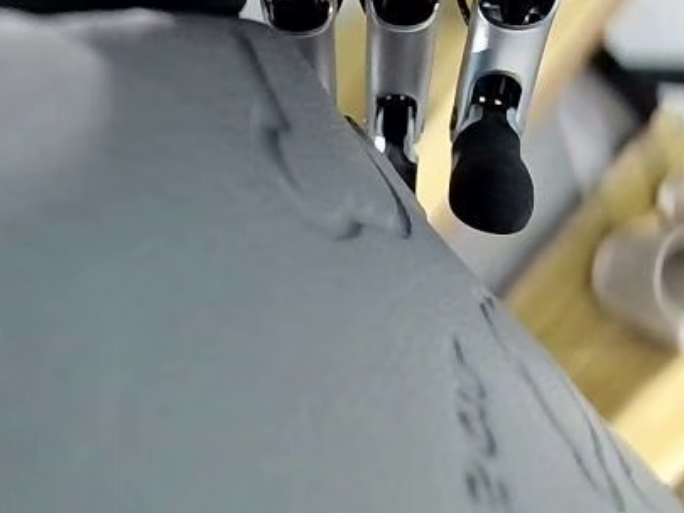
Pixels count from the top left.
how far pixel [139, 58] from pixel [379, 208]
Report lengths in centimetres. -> 4 centimetres
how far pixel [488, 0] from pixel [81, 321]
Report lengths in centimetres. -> 10 centimetres
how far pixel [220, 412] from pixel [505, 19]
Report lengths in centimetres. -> 10 centimetres
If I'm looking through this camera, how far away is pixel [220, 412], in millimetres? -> 48 millimetres
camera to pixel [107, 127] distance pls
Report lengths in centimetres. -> 6 centimetres
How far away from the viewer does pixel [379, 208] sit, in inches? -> 3 inches
